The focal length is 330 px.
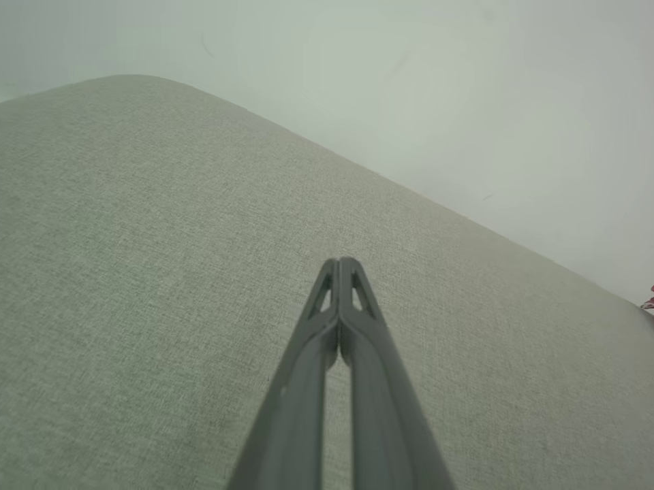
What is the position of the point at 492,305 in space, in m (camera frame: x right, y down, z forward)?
(0.160, 0.059, 0.314)

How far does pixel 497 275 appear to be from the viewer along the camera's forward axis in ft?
1.210

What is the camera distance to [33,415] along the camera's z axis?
0.456 ft

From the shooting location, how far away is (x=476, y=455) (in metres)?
0.198

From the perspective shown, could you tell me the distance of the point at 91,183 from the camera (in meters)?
0.243

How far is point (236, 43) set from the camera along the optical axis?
575 millimetres

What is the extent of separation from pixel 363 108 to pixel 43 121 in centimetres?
46.1

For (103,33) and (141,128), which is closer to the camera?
(141,128)

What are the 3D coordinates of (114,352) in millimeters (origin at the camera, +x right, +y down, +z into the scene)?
(-109, 55, 169)

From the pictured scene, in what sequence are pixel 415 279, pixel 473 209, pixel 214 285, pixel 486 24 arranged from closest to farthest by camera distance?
pixel 214 285, pixel 415 279, pixel 486 24, pixel 473 209

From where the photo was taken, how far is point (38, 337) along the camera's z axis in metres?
0.160

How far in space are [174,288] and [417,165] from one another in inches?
21.26

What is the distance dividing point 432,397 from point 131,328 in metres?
0.189

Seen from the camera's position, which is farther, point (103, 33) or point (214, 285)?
point (103, 33)

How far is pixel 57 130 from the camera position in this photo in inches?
11.00

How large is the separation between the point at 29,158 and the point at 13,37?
634 mm

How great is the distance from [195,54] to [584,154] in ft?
2.334

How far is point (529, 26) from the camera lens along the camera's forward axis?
0.496 meters

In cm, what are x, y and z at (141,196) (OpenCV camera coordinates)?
(-13.7, -3.6, 25.0)

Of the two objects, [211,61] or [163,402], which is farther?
[211,61]

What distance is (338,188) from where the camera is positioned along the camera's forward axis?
1.221 ft

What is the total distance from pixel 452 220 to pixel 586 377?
0.755 ft

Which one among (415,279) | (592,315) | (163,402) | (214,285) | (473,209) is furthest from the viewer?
(473,209)
